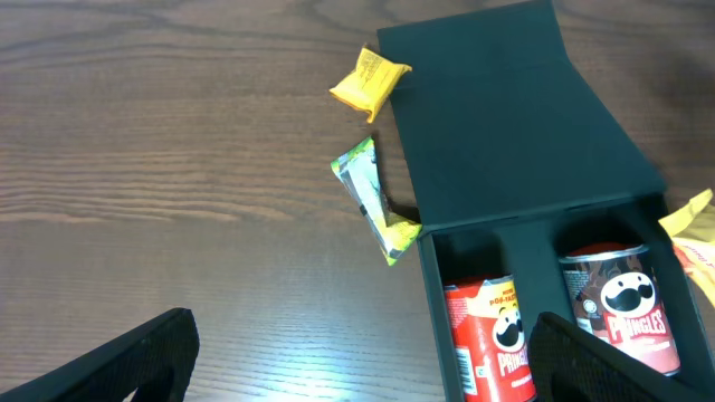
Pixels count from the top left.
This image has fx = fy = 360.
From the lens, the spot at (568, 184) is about 29.8 centimetres away.
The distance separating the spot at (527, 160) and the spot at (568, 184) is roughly 3.9 centimetres.
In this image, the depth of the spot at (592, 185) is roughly 29.6 centimetres.
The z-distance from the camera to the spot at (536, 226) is 36.9 centimetres.
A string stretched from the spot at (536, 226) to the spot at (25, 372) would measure 56.0 centimetres.
